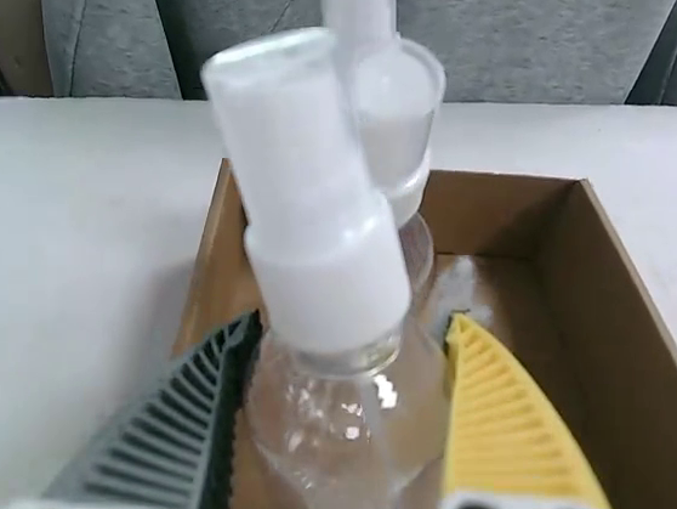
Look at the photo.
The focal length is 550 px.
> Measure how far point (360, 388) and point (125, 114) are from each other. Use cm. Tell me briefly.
The 3D distance between point (360, 388) and point (125, 114) comes to 32.4 centimeters.
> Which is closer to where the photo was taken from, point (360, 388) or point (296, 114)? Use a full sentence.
Checking point (360, 388) against point (296, 114), the one with less depth is point (296, 114).
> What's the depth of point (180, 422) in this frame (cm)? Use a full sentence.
From the viewpoint of this photo, point (180, 422) is 9.3 centimeters away.
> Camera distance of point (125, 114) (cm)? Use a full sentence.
The estimated depth of point (125, 114) from the camera is 36.4 centimeters.
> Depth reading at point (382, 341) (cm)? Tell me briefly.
The photo places point (382, 341) at a depth of 9.9 centimeters.
